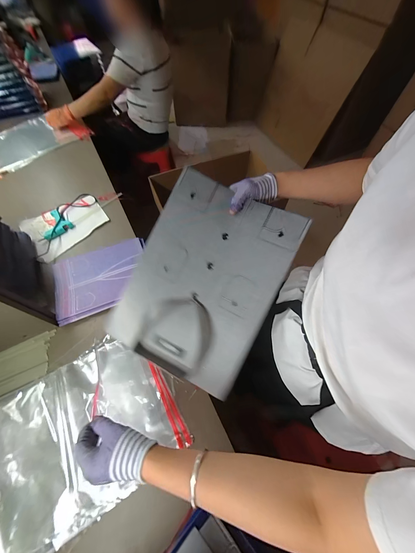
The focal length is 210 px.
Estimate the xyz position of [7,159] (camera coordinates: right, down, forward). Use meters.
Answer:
(-1.209, -0.707, 1.262)

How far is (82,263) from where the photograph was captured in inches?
27.91

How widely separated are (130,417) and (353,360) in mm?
506

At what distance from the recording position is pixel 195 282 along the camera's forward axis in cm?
43.3

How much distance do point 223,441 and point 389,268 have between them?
486mm

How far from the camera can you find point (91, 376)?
0.535 meters

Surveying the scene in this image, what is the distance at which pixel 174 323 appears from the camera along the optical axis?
0.433 m

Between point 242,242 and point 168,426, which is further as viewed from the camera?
point 168,426

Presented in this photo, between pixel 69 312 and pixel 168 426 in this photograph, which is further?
pixel 69 312

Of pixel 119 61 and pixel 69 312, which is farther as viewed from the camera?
pixel 119 61

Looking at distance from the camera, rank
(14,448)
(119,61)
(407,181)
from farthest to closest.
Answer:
(119,61)
(14,448)
(407,181)

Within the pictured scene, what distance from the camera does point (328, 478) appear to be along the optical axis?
0.807 feet

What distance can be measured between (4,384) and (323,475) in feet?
2.374

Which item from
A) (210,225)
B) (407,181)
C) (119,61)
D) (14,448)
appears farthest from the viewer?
(119,61)

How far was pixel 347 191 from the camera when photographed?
41.8 centimetres

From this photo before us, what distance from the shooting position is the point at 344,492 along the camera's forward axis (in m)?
0.225

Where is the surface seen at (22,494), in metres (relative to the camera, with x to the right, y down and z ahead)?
(-0.389, 0.459, 0.438)

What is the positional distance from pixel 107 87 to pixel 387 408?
182.7 centimetres

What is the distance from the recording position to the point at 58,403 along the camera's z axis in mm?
509

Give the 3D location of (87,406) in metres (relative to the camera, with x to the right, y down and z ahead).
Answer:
(-0.264, 0.287, 0.459)

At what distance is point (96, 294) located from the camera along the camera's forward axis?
0.647 meters

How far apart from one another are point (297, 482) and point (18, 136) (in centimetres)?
183.7

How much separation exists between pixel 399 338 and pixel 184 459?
11.93 inches
